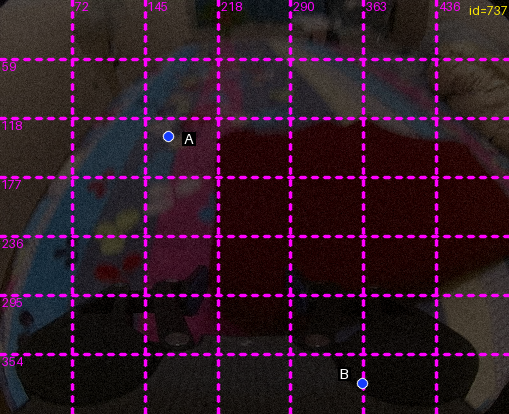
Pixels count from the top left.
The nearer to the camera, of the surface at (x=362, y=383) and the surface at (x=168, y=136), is the surface at (x=362, y=383).
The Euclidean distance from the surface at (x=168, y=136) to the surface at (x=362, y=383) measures 467 mm.
